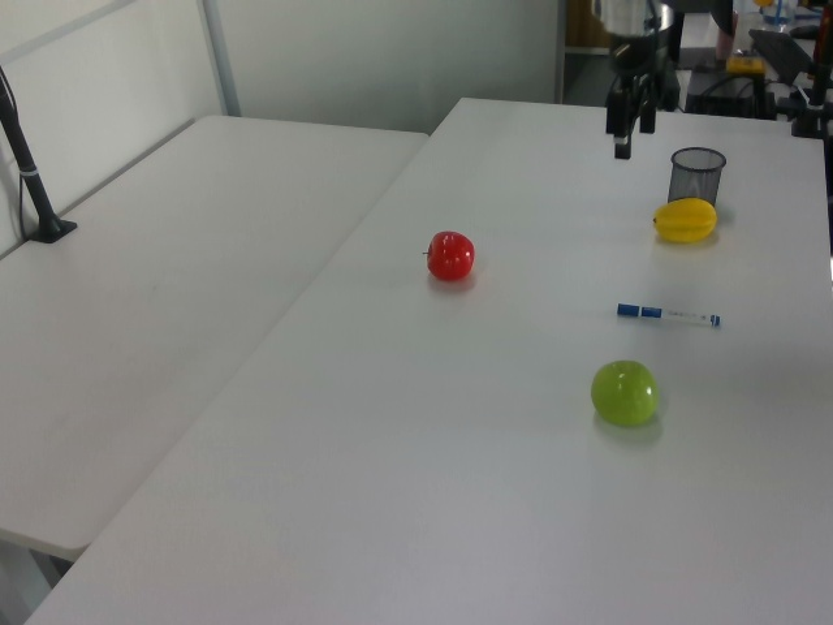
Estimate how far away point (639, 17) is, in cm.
98.7
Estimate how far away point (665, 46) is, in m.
1.03
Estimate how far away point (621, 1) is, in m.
0.99
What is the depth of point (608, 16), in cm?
101.5
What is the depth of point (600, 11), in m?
1.06
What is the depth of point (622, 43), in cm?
102.3
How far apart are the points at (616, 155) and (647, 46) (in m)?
0.15
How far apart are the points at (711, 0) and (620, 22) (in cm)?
15.2
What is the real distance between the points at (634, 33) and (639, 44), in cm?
1.9
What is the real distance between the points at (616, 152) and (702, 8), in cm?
24.8
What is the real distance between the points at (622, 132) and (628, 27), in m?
0.13
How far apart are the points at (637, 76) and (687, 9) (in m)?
0.15
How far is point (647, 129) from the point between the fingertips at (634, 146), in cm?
4.5
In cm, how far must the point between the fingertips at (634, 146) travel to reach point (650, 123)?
4.8
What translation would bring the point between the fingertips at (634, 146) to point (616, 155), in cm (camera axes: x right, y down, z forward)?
-3.6, 2.1, -3.9
